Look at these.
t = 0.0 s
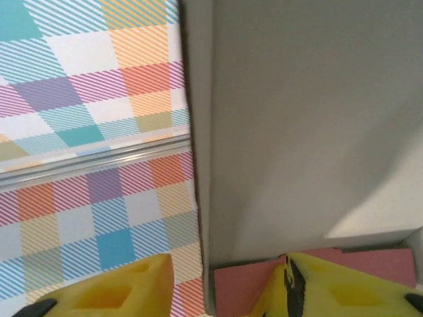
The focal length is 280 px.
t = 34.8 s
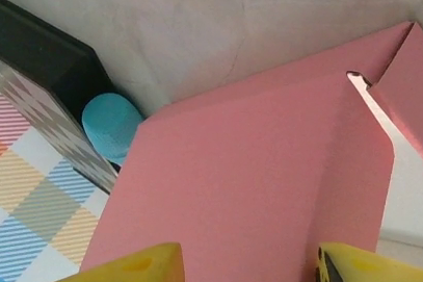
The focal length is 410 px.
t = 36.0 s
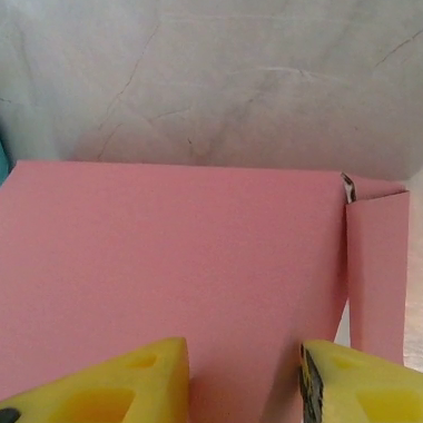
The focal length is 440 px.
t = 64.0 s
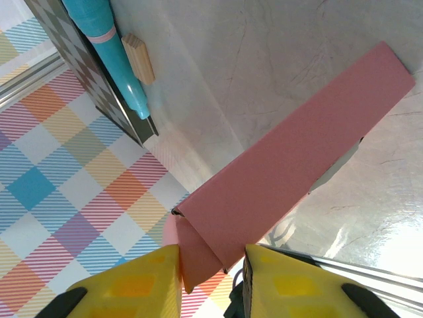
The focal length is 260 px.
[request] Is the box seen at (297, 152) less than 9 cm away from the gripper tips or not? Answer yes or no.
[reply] Yes.
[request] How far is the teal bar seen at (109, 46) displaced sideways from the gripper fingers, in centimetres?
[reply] left 12.5
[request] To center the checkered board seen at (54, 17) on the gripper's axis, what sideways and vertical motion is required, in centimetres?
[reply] left 21.0 and up 9.2
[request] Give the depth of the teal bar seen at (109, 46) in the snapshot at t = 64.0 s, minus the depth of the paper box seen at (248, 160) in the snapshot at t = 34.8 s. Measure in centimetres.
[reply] 17.5
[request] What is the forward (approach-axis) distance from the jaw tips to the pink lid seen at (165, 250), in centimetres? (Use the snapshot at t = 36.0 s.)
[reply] 4.4
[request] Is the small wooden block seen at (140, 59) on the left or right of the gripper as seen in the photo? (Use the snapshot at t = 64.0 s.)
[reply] left
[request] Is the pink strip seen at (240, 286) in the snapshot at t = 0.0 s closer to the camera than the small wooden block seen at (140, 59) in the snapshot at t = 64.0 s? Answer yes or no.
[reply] Yes.
